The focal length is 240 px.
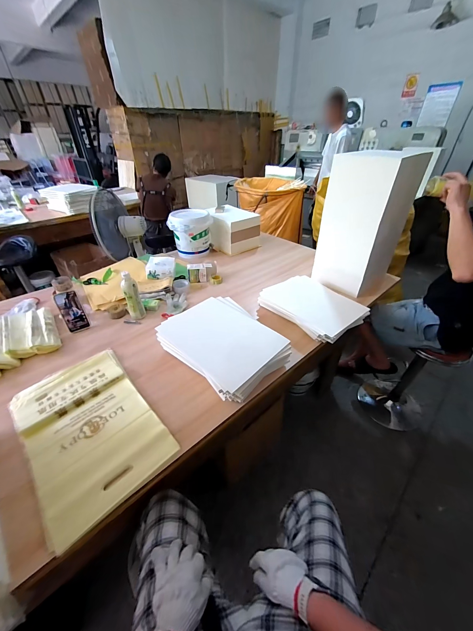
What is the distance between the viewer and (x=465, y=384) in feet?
5.534

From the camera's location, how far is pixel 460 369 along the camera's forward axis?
1.769 m

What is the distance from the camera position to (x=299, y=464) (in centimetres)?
136.0

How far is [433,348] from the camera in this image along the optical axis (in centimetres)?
111.1

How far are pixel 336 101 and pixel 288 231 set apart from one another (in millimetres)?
1129

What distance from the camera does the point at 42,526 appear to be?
0.497 meters

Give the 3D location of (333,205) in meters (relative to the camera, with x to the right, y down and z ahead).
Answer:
(0.427, -0.486, 1.062)

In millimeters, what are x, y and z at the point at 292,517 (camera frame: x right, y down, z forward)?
(150, 538, 642)

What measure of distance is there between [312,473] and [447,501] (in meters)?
0.629

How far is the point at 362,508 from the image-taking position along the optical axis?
116.6cm

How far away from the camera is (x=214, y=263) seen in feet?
4.417

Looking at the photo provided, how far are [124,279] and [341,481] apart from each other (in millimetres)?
1436

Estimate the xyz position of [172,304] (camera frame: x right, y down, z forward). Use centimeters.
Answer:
(-29.5, -5.0, 110.6)

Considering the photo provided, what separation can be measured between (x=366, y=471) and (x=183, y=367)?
1160mm

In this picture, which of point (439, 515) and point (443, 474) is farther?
point (443, 474)

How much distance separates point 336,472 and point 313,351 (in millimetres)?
810

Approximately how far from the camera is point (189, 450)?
635 millimetres

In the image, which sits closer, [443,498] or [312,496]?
[312,496]

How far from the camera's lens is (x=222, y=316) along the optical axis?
2.868ft

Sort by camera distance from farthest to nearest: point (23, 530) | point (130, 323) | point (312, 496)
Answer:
1. point (130, 323)
2. point (312, 496)
3. point (23, 530)

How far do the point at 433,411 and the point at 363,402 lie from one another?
15.49 inches

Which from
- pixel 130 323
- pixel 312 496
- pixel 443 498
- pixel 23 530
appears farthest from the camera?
pixel 443 498

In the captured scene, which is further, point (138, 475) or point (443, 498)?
point (443, 498)
